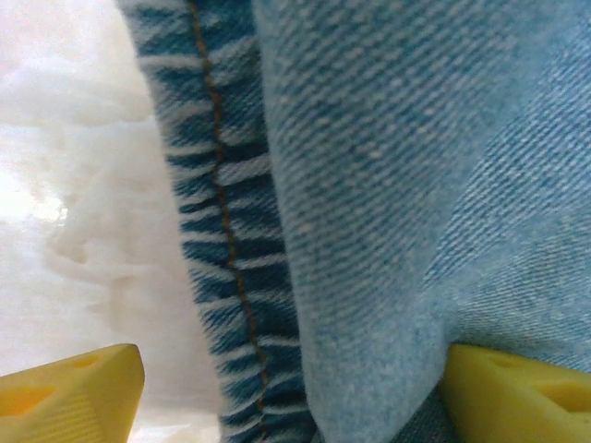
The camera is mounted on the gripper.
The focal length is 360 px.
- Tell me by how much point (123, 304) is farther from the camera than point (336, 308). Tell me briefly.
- by 6.2 cm
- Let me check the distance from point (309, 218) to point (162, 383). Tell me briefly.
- roughly 11.5 cm
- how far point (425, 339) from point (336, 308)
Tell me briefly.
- Approximately 2.7 cm.
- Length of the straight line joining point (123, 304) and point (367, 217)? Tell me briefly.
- roughly 11.0 cm
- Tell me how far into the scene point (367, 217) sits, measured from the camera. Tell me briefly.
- I'd say 6.7 cm.
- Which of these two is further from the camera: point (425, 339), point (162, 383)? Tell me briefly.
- My answer is point (162, 383).
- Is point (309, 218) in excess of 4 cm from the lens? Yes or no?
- Yes
